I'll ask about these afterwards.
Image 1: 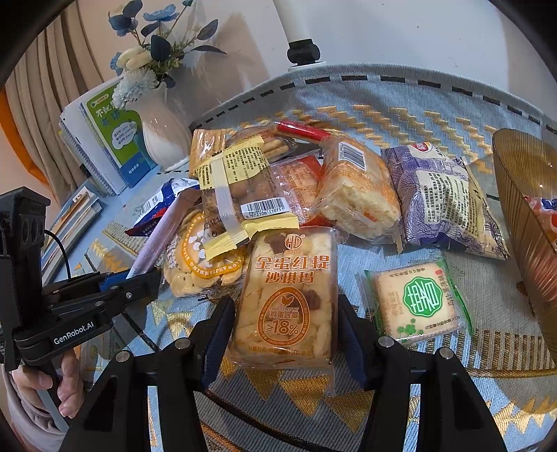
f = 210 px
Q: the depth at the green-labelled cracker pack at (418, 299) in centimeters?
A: 9.1 centimetres.
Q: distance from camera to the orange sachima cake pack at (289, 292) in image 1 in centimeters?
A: 9.9 centimetres.
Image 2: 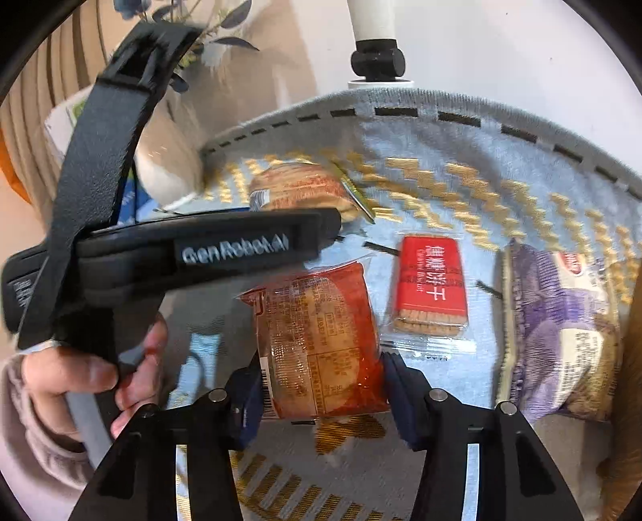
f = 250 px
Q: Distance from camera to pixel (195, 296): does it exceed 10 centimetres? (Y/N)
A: Y.
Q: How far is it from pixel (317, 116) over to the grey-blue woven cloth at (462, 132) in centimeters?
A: 10.8 centimetres.
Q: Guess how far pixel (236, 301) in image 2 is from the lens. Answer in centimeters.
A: 16.7 centimetres.
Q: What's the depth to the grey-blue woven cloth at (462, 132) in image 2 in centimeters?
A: 11.1 centimetres.
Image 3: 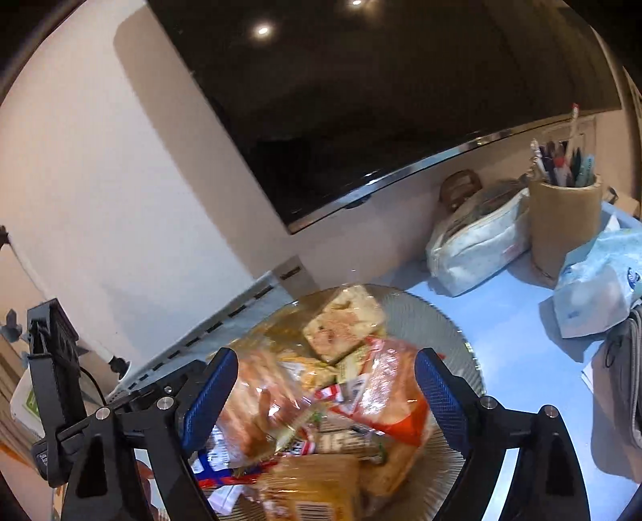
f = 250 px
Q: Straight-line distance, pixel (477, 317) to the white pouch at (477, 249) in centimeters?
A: 7.9 centimetres.
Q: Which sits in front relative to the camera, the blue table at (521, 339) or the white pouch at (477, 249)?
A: The blue table.
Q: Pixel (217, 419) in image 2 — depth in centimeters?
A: 6.4 centimetres.
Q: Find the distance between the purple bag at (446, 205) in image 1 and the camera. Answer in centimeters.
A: 10.1 centimetres.
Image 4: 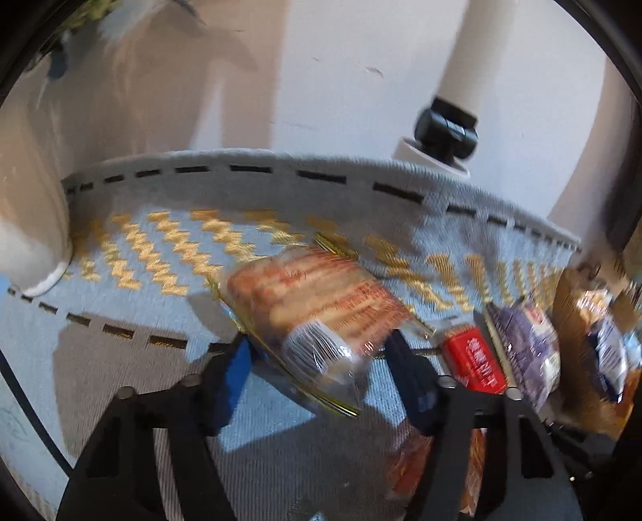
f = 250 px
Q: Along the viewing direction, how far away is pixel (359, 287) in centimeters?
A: 11.7 centimetres.
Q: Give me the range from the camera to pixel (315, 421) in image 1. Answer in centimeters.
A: 8.1 centimetres.
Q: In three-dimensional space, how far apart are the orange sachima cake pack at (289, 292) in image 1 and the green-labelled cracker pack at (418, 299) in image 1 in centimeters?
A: 6.7 centimetres.
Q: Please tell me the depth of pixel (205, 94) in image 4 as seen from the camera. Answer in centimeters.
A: 13.8 centimetres.
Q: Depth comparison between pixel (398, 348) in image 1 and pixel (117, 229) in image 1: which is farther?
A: Pixel (117, 229) in image 1.
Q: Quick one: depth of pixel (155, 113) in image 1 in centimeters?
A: 27.9 centimetres.
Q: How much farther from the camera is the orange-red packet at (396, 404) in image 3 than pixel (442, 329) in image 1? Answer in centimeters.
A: 5.8 centimetres.
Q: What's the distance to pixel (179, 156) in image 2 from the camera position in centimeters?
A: 23.6 centimetres.
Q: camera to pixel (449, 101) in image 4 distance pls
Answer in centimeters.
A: 8.9 centimetres.
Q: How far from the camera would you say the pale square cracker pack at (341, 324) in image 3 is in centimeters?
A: 22.7 centimetres.
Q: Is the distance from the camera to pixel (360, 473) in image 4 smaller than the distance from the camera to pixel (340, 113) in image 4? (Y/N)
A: Y.
